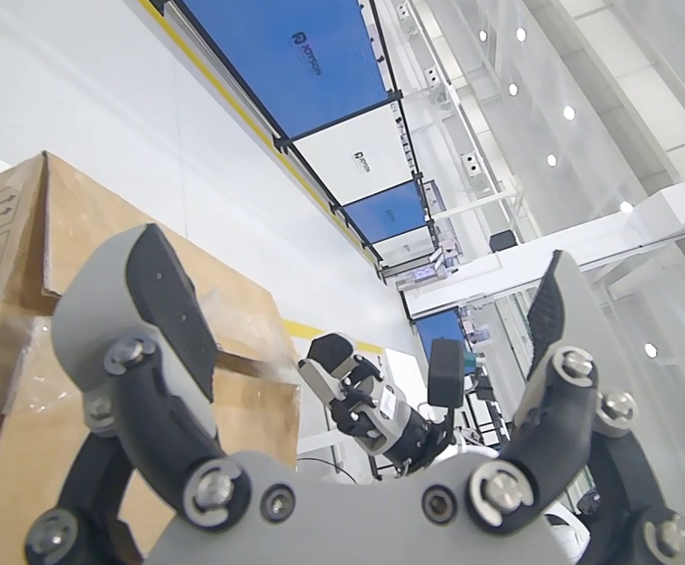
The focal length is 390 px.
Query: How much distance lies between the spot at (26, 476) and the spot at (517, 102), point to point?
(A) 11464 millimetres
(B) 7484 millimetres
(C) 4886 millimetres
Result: (A)
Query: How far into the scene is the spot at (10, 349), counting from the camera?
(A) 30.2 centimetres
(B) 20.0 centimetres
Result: (B)
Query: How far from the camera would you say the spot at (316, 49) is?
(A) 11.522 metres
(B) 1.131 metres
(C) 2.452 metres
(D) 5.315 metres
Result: (C)
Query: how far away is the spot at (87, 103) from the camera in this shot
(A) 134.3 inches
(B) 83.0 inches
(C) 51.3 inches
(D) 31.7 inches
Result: (C)
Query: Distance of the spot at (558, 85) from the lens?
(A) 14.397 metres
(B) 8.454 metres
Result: (B)
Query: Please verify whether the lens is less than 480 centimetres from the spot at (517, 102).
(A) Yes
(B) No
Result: (B)
